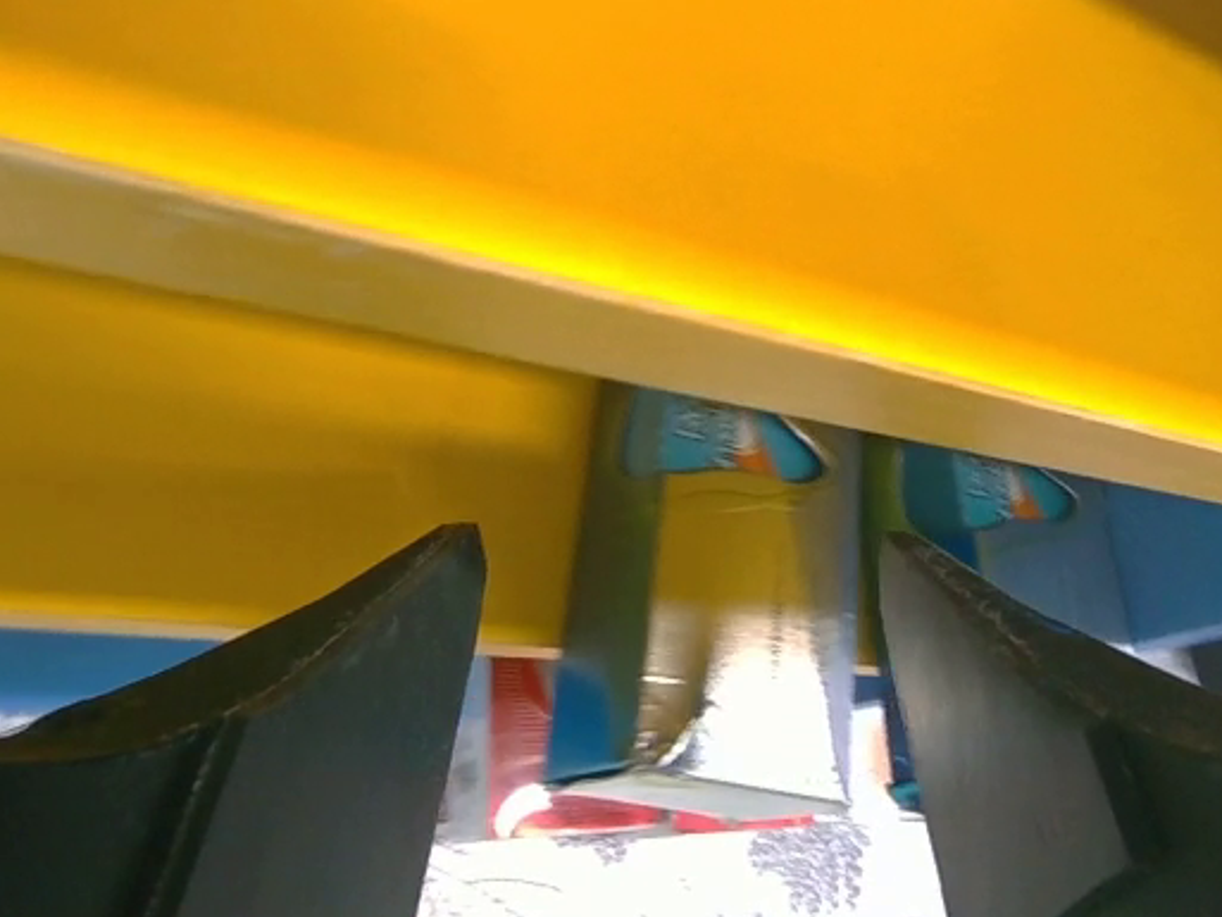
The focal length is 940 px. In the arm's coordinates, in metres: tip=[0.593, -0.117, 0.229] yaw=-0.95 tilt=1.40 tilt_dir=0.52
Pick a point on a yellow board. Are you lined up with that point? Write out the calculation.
Yellow board: at (1042, 160)
Going straight down, the gripper lands at: (677, 550)
Gap right in the picture ≈ 0.003 m
Gap up in the picture ≈ 0.021 m
Picture right, in the arm's axes = (cos(yaw), sin(yaw)) = (cos(-0.95), sin(-0.95)) = (0.582, -0.813)
Picture up, in the arm's axes = (-sin(yaw), cos(yaw)) = (0.813, 0.582)
Move = gap right × picture right + gap up × picture up = 0.003 × (0.582, -0.813) + 0.021 × (0.813, 0.582) = (0.019, 0.010) m
New position = tip + move = (0.593, -0.117) + (0.019, 0.010) = (0.612, -0.107) m
Length of the move = √(0.019² + 0.010²) = 0.021 m
Lined up (within 0.02 m)? 0.021 ≥ 0.02, so no
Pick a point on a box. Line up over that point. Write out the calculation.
Box: at (713, 606)
Going straight down, the gripper lands at: (677, 550)
Gap right in the picture ≈ 0.021 m
Gap up in the picture ≈ 0.001 m
Picture right, in the arm's axes = (cos(yaw), sin(yaw)) = (cos(-0.95), sin(-0.95)) = (0.582, -0.813)
Picture up, in the arm's axes = (-sin(yaw), cos(yaw)) = (0.813, 0.582)
Move = gap right × picture right + gap up × picture up = 0.021 × (0.582, -0.813) + 0.001 × (0.813, 0.582) = (0.013, -0.016) m
New position = tip + move = (0.593, -0.117) + (0.013, -0.016) = (0.606, -0.133) m
Length of the move = √(0.013² + (-0.016)²) = 0.021 m
Already lined up (within 0.02 m)? 0.021 ≥ 0.02, so no
